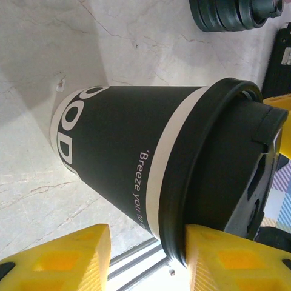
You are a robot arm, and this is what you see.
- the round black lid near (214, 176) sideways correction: Right by 24 millimetres
